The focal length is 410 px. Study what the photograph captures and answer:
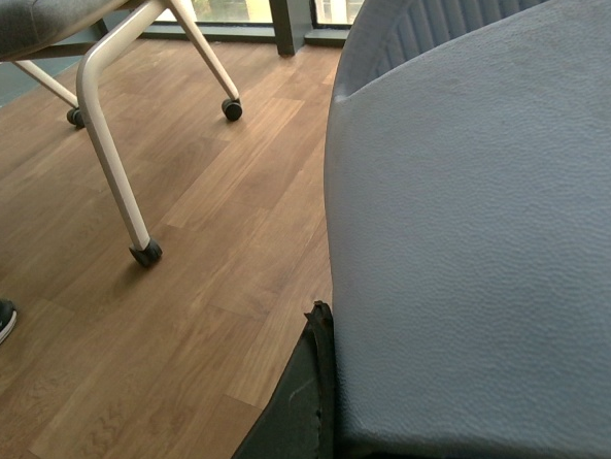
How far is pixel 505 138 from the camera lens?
2.52 inches

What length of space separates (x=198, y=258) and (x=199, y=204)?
157 mm

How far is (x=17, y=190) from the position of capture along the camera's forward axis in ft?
3.41

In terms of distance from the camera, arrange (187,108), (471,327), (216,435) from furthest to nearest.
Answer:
(187,108) → (216,435) → (471,327)

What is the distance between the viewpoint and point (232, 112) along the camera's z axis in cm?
111.0

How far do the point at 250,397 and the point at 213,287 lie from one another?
21.6 cm

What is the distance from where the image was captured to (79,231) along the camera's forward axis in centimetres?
88.3

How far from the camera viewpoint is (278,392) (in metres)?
0.07

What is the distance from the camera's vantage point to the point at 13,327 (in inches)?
28.33

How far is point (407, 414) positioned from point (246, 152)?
987 millimetres

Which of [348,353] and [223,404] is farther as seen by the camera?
[223,404]

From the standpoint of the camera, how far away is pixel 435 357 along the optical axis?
0.206 feet

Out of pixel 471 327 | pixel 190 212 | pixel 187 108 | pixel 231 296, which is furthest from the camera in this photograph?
pixel 187 108

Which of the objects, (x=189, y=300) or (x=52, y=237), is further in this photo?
(x=52, y=237)

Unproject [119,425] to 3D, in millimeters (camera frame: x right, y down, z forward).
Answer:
(-263, 276, 571)

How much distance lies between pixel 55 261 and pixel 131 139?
1.438 feet

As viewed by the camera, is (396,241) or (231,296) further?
(231,296)

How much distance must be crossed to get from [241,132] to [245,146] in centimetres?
7.5

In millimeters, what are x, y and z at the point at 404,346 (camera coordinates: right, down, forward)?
(16, 19, 66)

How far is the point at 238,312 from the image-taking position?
2.216 ft

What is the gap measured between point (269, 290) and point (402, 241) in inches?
25.29

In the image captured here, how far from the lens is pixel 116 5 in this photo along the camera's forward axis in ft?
2.17

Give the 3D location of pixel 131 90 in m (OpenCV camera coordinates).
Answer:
(-0.589, -0.470, 1.374)
